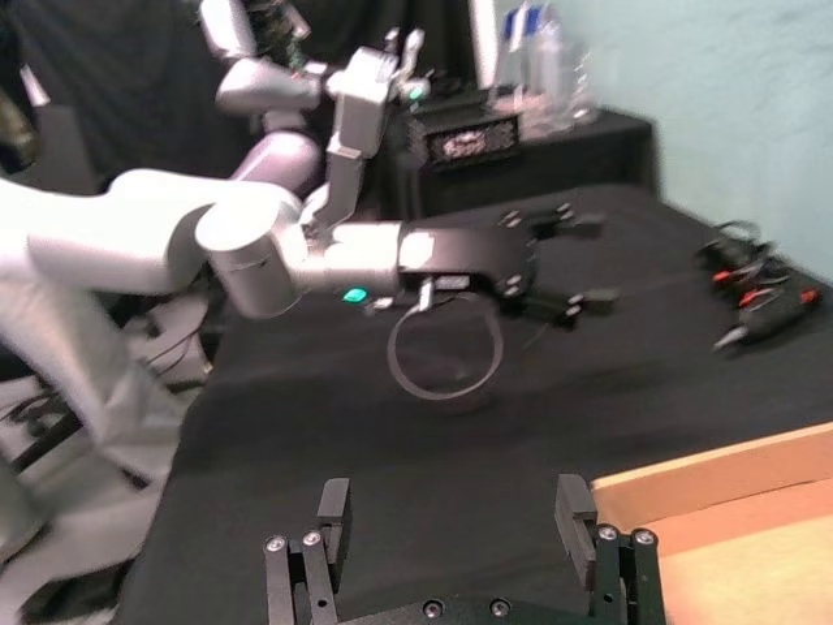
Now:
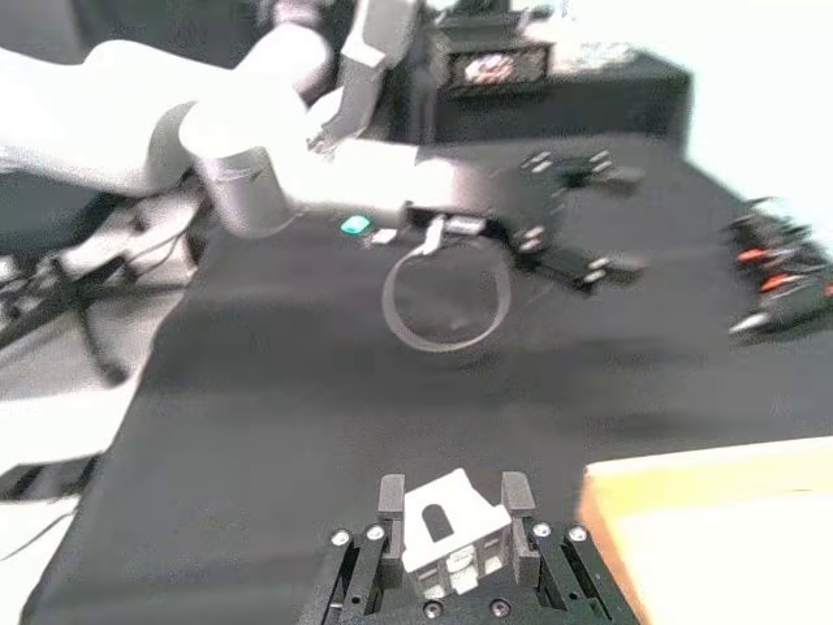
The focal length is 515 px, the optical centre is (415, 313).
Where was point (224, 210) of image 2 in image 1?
[238, 298]
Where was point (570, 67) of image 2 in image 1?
[540, 131]
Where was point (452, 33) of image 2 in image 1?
[426, 118]
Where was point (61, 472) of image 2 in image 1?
[90, 587]
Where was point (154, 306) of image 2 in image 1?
[174, 405]
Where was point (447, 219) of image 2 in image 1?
[435, 279]
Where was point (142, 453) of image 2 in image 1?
[182, 530]
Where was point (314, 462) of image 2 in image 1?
hidden
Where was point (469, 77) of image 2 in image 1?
[448, 153]
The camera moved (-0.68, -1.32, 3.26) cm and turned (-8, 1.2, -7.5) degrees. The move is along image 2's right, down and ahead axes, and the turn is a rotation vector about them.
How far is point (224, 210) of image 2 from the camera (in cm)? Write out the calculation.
In image 1: (238, 298)
Lens distortion: small
With the camera's turn undone = (238, 298) rotated by (8, -1.2, 7.5) degrees = (231, 201)
Disparity in y = 201 - 210 = -9 px, too small to triangulate
Estimated depth: about 34.4 cm
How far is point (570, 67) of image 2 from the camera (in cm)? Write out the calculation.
In image 1: (540, 131)
Lens distortion: small
With the camera's turn undone = (540, 131) rotated by (8, -1.2, 7.5) degrees = (564, 66)
Disparity in x = 564 - 570 = -6 px, too small to triangulate
Estimated depth: about 110.1 cm
